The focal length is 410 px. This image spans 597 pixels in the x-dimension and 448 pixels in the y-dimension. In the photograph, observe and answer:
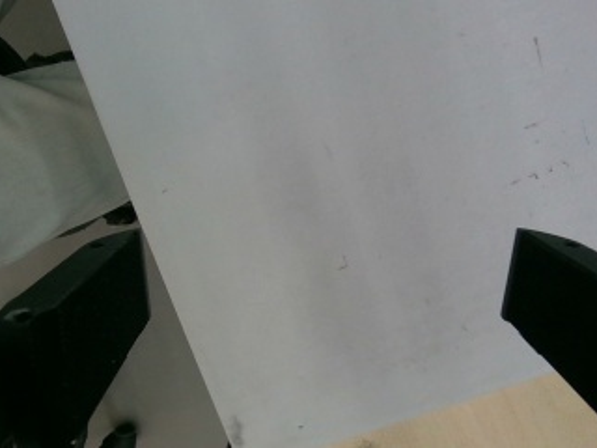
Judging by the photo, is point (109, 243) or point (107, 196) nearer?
point (109, 243)

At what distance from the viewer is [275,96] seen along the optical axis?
22.0 cm

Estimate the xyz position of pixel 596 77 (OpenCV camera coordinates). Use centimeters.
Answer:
(16.0, -7.9, 22.1)

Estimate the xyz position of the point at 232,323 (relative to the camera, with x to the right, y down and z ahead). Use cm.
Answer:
(-3.8, 5.8, 23.3)

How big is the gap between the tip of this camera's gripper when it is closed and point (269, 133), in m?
0.125

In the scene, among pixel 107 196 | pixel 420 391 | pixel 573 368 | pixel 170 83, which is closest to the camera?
pixel 573 368

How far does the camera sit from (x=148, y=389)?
36.75 inches

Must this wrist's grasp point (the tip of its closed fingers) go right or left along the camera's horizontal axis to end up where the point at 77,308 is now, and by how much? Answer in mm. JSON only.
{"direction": "left", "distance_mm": 44}

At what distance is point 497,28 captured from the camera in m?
0.218

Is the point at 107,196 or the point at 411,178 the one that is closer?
the point at 411,178

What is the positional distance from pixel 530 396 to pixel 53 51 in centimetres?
95.8

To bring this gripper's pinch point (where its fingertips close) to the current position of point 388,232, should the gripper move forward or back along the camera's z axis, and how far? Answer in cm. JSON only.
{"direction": "forward", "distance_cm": 11.6}

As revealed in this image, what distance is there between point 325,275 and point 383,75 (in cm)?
11.4

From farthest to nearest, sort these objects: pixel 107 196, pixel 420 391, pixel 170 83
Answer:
pixel 107 196, pixel 420 391, pixel 170 83

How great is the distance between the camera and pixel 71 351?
0.067m

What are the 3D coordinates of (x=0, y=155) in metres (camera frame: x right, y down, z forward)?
(-0.250, -0.057, 0.331)

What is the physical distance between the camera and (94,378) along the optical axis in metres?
0.074

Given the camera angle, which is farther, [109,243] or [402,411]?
[402,411]

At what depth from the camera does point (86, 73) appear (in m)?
0.217

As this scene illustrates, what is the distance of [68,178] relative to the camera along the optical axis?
13.77 inches

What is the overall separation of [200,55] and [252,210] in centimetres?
8.8

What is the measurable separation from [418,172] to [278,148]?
78mm

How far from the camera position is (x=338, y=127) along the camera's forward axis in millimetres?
222

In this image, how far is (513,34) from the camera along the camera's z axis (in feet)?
0.716

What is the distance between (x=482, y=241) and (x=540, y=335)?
0.150 meters

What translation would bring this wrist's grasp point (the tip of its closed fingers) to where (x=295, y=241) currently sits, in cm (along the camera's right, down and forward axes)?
(-0.8, 0.4, 11.6)

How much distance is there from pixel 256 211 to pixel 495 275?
0.140 meters
